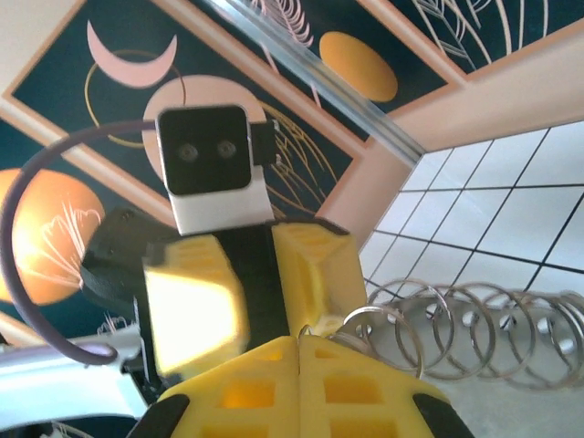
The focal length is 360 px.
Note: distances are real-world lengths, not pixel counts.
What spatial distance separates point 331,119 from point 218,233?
674 mm

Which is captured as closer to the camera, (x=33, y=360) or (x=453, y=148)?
(x=33, y=360)

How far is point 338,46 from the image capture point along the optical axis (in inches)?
26.05

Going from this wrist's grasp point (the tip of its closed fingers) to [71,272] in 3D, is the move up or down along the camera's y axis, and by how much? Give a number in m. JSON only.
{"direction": "down", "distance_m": 0.063}

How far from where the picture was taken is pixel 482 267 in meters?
0.44

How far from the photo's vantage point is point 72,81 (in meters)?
0.68

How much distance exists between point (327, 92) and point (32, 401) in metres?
0.71

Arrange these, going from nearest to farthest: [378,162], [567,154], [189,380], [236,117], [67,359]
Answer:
1. [189,380]
2. [236,117]
3. [67,359]
4. [567,154]
5. [378,162]

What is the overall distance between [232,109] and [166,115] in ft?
0.10

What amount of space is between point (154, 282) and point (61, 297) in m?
0.73

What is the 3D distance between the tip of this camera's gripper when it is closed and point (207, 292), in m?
0.03

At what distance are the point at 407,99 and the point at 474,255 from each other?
35.0 cm

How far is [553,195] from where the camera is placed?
0.41 m

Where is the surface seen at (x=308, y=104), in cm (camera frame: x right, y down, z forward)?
(3.7, -25.7, 78.2)

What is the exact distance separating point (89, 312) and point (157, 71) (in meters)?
0.50

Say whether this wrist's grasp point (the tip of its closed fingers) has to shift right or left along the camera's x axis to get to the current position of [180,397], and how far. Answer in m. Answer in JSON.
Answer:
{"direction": "left", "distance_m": 0.022}

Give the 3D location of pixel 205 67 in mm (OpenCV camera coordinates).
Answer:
(-175, -318, 732)

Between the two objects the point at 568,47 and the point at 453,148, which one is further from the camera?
the point at 453,148

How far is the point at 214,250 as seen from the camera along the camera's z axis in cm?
13.6

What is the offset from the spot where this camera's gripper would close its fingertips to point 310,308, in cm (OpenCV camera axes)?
(0.4, -0.7, 2.3)

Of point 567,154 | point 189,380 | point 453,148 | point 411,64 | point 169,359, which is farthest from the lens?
point 453,148

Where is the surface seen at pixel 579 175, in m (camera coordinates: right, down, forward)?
(0.320, -0.052, 0.396)

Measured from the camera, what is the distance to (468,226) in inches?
20.00

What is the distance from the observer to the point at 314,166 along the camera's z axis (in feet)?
2.60

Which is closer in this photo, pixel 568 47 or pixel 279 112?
pixel 568 47

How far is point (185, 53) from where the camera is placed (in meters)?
0.72

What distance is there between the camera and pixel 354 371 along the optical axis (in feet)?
0.23
